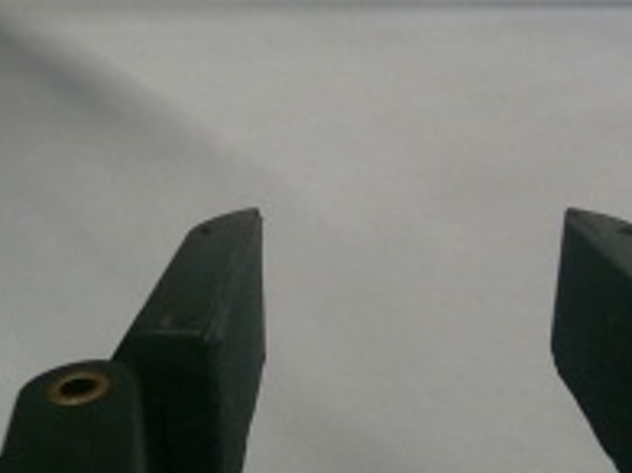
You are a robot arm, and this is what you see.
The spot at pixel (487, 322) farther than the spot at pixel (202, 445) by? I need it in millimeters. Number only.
126
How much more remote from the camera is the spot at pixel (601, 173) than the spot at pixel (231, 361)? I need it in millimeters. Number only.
140
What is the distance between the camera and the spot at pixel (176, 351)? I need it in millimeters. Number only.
72
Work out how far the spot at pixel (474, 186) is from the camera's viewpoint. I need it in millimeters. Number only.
223
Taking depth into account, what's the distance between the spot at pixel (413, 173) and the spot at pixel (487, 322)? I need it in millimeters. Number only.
57
